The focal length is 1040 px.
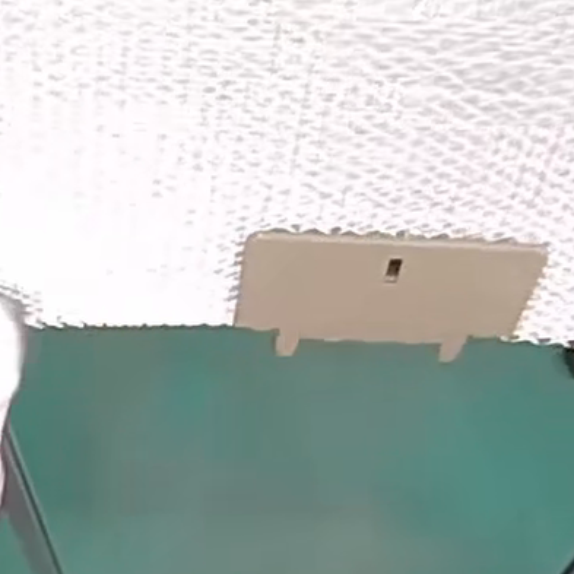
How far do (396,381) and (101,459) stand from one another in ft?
0.640

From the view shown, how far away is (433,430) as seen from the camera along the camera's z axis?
2.221 feet

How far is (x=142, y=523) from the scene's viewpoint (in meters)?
0.621

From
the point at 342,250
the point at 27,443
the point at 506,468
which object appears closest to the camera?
the point at 342,250

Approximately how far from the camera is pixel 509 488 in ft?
2.210

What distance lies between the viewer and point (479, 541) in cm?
66.3

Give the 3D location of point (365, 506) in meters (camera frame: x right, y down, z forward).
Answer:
(0.049, 0.136, 0.654)

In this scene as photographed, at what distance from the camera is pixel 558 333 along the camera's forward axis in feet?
1.072

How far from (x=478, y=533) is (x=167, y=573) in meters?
0.197

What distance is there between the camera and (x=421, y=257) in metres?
0.298

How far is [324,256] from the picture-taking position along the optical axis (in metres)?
0.296

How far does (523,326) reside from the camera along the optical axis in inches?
12.79

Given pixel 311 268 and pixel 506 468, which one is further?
pixel 506 468

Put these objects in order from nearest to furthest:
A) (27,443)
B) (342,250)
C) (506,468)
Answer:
(342,250)
(27,443)
(506,468)

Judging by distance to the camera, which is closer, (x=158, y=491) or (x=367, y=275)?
(x=367, y=275)

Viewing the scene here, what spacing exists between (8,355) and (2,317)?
12 millimetres

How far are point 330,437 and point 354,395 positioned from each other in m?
0.032

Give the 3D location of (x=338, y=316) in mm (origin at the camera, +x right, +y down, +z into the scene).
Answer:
(15, 9, 317)

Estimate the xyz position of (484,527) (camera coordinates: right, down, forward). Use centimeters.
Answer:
(12.4, 15.2, 66.6)

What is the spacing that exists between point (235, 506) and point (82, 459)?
98 mm

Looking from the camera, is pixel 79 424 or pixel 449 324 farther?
pixel 79 424

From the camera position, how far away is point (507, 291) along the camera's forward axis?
0.312 metres

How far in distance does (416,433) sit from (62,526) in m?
0.230
